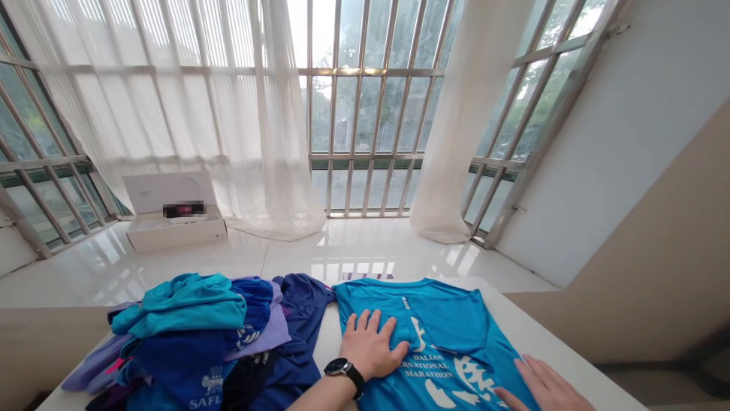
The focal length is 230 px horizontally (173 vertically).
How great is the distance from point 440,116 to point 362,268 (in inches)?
46.61

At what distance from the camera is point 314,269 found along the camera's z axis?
1461mm

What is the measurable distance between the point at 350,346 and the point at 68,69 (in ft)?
4.615

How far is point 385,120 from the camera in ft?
3.714

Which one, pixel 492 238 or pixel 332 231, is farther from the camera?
pixel 332 231

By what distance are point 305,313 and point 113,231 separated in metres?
1.407

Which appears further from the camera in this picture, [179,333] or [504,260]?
[504,260]

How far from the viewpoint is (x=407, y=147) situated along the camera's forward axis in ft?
4.010

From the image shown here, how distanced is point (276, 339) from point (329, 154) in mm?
976

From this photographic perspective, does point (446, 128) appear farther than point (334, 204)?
No

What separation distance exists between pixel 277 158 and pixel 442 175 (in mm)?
702

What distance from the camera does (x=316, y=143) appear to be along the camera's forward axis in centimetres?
109.4

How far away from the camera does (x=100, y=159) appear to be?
0.794 meters

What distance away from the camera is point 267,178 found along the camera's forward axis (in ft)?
3.241

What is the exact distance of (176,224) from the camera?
2.910 feet

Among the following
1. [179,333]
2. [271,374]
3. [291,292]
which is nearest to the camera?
[179,333]

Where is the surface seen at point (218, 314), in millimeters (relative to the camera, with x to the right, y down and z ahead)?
(-227, 225, 307)

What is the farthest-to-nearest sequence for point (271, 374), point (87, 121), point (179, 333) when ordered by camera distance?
point (87, 121), point (271, 374), point (179, 333)

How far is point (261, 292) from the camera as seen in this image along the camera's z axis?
1.405 ft

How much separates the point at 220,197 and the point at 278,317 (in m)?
0.917

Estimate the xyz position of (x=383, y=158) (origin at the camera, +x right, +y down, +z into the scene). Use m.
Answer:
(0.074, -0.298, 1.199)

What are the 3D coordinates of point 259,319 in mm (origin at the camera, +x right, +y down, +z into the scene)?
(-187, 269, 367)

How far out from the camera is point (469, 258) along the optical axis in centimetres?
117.7
